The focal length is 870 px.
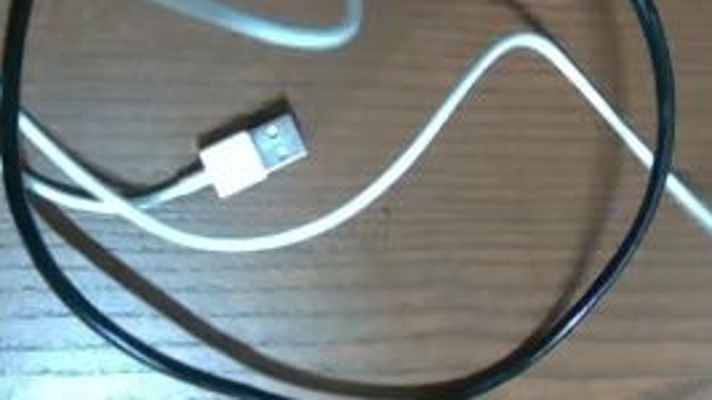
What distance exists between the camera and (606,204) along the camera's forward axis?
27.2 cm

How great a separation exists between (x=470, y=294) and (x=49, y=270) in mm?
121

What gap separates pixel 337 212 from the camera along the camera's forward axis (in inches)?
9.55

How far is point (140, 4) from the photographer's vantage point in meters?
0.212

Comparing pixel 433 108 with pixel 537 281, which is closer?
pixel 433 108

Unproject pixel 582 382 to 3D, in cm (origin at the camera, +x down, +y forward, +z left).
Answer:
(5.9, 28.4, -7.3)

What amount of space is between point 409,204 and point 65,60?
10.2 centimetres

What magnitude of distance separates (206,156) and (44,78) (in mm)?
45

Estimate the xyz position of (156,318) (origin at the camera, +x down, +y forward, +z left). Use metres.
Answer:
(0.032, 0.232, 0.054)

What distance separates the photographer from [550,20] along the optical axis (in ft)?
0.825

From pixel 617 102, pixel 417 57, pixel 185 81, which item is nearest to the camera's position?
pixel 185 81

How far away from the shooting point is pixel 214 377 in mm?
240

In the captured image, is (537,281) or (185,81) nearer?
(185,81)

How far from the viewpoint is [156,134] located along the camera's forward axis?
221 mm

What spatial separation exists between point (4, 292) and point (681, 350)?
0.706ft

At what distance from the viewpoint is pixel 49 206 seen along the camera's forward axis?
0.709 ft

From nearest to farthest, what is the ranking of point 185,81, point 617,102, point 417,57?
point 185,81 < point 417,57 < point 617,102

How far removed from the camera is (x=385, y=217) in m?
0.248

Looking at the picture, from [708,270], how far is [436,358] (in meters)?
0.100

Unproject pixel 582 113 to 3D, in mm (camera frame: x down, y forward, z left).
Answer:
(-26, 262, -68)

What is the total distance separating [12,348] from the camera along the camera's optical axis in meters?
0.220

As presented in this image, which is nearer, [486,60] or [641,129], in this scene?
[486,60]

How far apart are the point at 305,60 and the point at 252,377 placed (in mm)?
90
